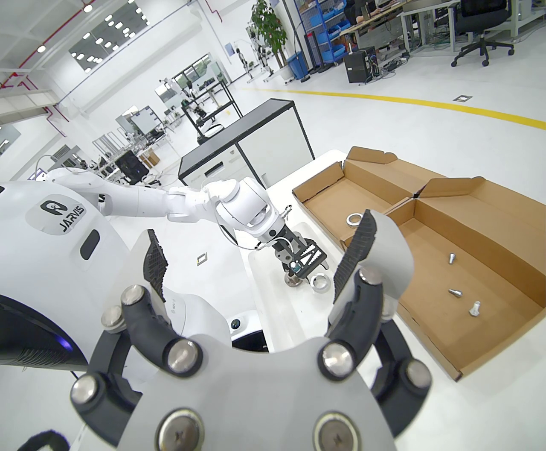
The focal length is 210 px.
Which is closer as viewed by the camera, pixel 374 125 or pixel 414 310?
pixel 414 310

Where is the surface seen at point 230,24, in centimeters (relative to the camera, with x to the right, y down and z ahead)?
(-80.0, -468.0, 472.6)

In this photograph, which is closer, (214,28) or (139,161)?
(139,161)

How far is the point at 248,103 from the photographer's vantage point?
4359 millimetres

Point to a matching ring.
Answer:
[353,219]

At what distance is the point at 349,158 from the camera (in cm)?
76.5

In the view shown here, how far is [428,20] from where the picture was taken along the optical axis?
296.4 centimetres

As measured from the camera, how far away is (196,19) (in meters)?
4.714

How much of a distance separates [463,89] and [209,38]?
5.569 meters

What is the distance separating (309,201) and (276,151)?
1.673ft

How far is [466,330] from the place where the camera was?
1.092 ft

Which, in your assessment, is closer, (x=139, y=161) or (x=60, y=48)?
(x=139, y=161)

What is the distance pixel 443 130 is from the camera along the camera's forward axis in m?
1.709

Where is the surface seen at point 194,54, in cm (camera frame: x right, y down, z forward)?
(-176.7, -417.0, 507.7)

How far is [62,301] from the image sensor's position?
0.921 feet

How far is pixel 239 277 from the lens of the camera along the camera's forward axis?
165.5cm

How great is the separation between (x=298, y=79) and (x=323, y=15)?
126.8 centimetres

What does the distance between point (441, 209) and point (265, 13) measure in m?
5.031
